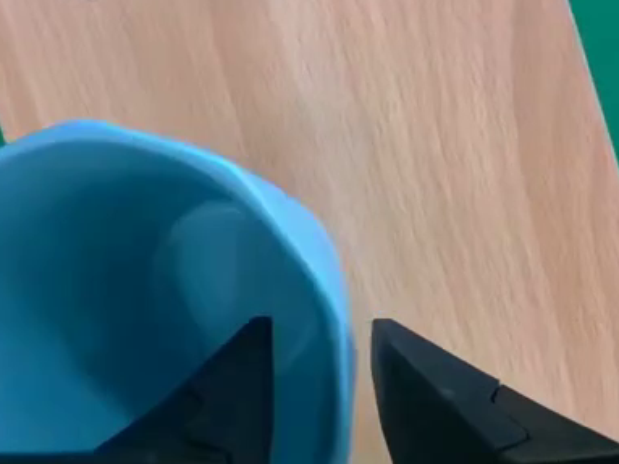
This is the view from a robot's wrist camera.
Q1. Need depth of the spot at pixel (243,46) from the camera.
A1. 177 mm from the camera.

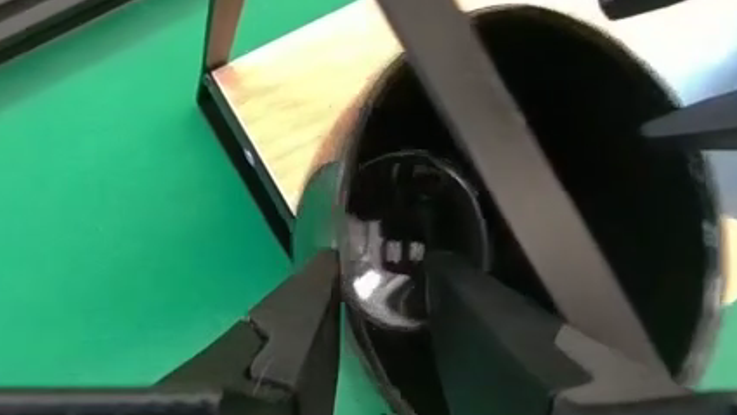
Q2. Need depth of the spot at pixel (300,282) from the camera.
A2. 89 mm from the camera.

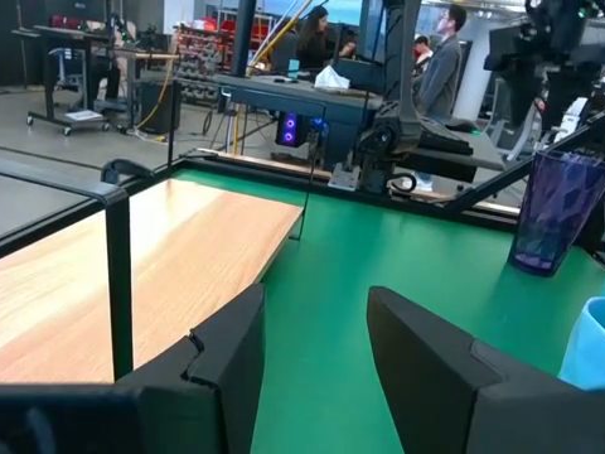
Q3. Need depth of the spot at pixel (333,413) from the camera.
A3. 288 mm from the camera.

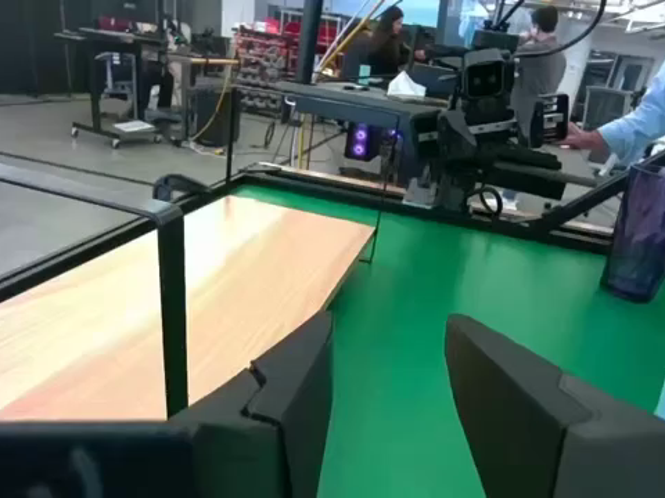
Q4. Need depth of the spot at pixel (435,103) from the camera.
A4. 1047 mm from the camera.

